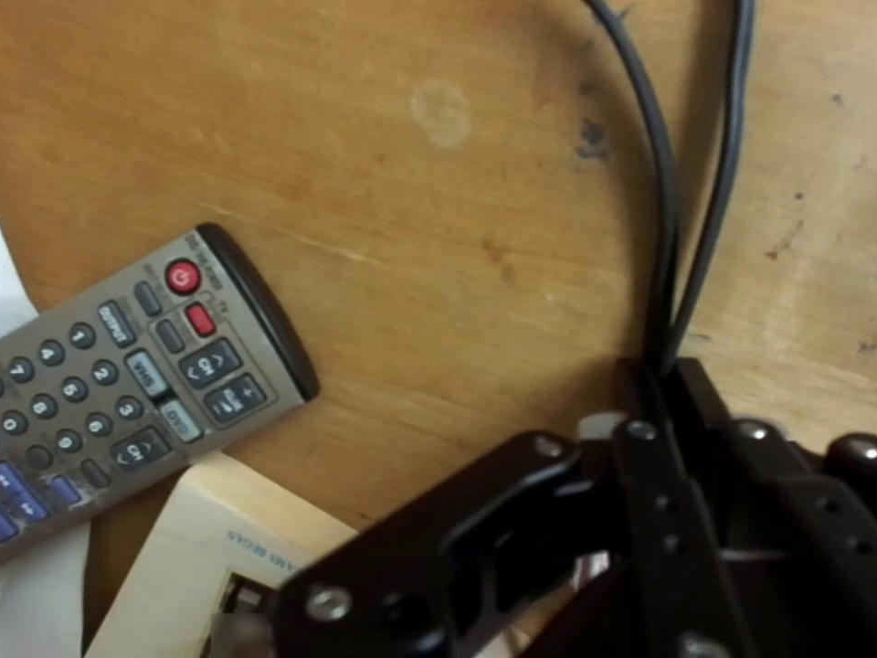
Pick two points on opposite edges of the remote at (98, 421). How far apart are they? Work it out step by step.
True size ~ 5.0 cm
Opposite edges: (41, 314), (137, 492)
Size in the image = sqrt((137 - 41)**2 + (492 - 314)**2) = 202 px
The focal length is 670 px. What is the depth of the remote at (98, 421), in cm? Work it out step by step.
Depth = focal length * true size / size in the image = 670 * 5.0 / 202 = 16.6 cm
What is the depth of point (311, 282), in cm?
17.4
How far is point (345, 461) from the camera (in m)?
0.184
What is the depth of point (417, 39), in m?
0.158
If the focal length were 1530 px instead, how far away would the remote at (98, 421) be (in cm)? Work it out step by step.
Depth = focal length * true size / size in the image = 1530 * 5.0 / 202 = 37.9 cm
